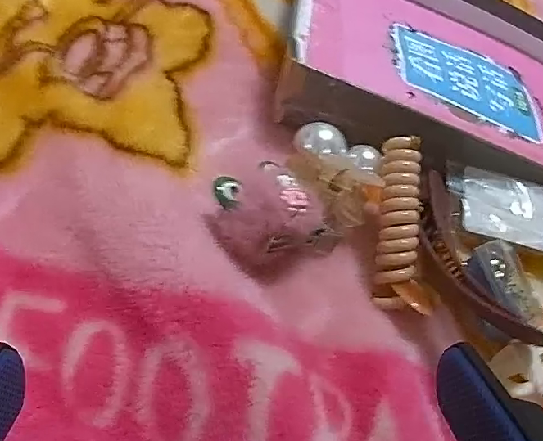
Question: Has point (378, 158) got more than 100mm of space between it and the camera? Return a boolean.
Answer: true

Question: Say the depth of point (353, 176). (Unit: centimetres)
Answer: 22.0cm

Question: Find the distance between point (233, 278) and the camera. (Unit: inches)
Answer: 7.5in

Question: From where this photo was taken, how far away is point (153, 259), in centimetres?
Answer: 18.3cm

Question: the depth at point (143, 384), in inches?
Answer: 6.5in

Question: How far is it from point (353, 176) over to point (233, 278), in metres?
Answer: 0.071m

